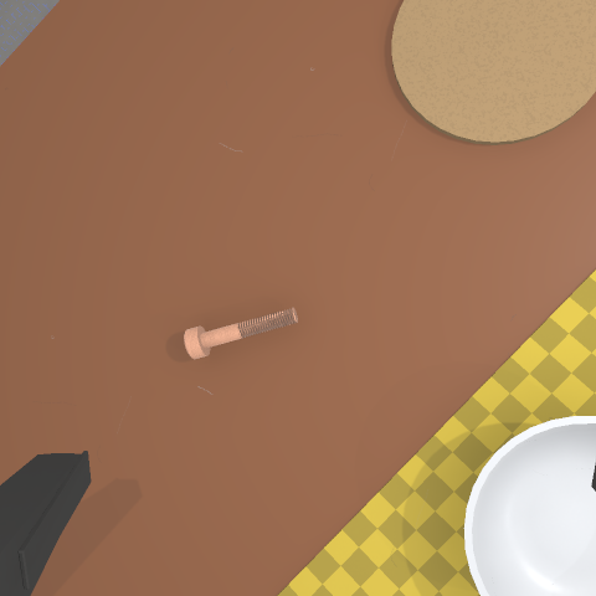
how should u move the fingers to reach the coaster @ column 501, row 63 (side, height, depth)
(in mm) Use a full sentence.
Seen from the gripper's frame, the fingertips reach the coaster @ column 501, row 63 by moving 89 mm to the right, 90 mm up and 191 mm forward.
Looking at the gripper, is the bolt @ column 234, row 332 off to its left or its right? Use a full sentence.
To grasp the bolt @ column 234, row 332, the jaws have to slide left.
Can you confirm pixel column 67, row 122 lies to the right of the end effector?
no
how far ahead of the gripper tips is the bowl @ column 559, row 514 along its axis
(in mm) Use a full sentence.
Depth-wise, along the approach, the bowl @ column 559, row 514 lies in front of the fingers by 114 mm.
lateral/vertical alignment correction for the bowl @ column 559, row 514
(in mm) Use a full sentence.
Along its own axes, the gripper should go toward the bowl @ column 559, row 514 by 106 mm to the right and 98 mm down.
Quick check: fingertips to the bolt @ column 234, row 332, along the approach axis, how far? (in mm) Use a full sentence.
The forward offset of the bolt @ column 234, row 332 from the gripper's fingertips along the tool axis is 163 mm.
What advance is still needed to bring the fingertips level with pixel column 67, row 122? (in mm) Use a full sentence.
Counting only the direction the gripper points, pixel column 67, row 122 is ahead of the jaw tips by 233 mm.
